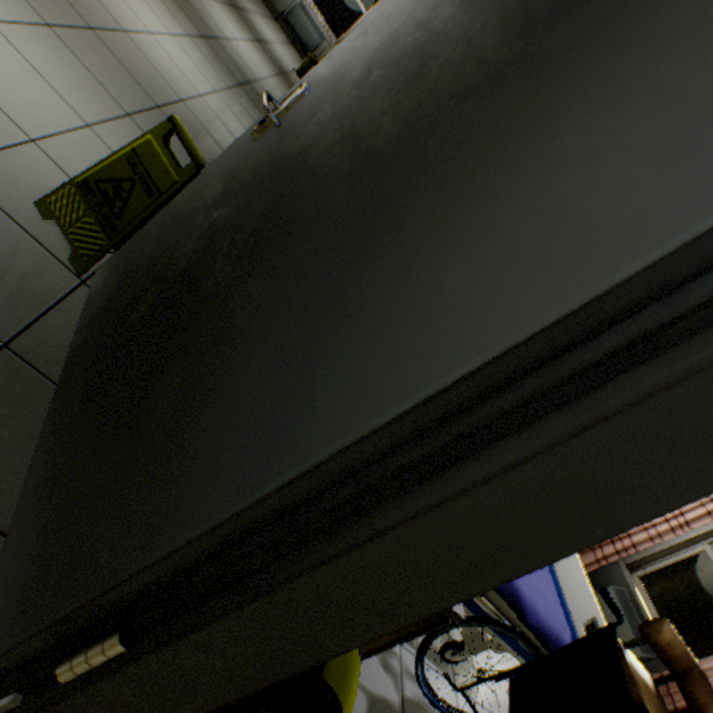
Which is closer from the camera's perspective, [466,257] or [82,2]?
[466,257]

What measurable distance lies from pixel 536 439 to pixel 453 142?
576mm

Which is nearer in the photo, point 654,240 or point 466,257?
point 654,240

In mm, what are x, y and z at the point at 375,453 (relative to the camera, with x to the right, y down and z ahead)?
(29, 138, 693)

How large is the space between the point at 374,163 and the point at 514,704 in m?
2.03

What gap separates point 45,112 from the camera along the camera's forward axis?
2455 mm

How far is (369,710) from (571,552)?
1656 millimetres

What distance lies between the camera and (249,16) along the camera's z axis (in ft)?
28.9

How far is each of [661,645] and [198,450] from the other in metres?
4.43

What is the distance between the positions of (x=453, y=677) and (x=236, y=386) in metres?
2.39

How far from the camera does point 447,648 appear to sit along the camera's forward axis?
8.07 feet

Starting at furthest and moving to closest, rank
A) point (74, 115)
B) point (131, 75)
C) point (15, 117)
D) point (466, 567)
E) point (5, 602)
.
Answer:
1. point (131, 75)
2. point (74, 115)
3. point (15, 117)
4. point (5, 602)
5. point (466, 567)

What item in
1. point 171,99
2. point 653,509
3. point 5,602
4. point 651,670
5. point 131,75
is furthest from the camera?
point 651,670

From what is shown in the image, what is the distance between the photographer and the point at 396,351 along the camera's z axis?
0.72 m

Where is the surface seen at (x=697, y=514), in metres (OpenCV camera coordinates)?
(3.62, 1.68, 5.04)

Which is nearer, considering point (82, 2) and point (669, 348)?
point (669, 348)

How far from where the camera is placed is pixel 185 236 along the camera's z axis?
159 centimetres

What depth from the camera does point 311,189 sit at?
1.21 metres

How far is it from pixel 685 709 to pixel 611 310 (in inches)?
205

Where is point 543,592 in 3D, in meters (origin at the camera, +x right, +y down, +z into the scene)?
(0.97, 1.23, 2.47)

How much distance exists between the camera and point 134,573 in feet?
2.66

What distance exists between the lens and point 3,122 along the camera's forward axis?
2178 mm

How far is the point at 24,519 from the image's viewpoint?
3.94 feet
